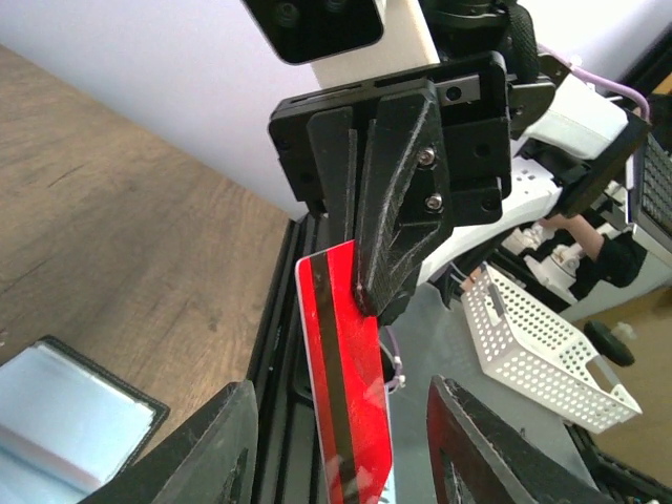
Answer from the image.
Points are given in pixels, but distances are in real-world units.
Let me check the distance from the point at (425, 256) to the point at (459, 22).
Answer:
About 5.1 inches.
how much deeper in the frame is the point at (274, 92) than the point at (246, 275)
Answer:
About 5.8 inches.
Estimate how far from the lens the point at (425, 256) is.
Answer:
About 6.3 inches.
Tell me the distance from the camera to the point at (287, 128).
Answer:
About 6.9 inches.
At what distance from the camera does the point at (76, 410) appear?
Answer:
About 10.2 inches.
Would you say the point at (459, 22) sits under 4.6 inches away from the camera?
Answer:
No.
